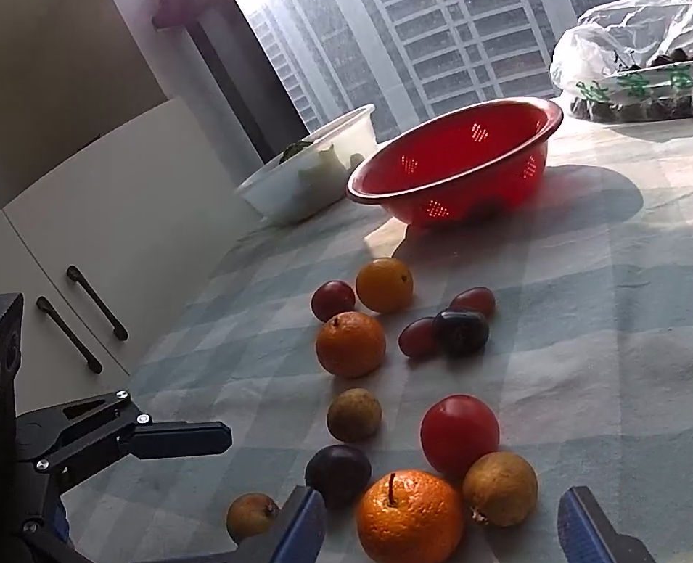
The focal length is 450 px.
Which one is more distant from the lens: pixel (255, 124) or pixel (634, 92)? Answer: pixel (255, 124)
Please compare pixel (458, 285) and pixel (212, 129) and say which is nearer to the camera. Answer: pixel (458, 285)
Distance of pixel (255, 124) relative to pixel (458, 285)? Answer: 25.4 inches
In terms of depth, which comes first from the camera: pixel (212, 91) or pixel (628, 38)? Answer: pixel (628, 38)
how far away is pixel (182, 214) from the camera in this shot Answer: 27.9 inches
